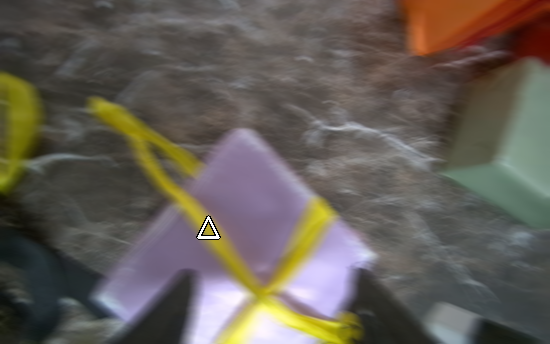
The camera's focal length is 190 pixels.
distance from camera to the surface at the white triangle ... 4 inches
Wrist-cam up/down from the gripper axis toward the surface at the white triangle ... up
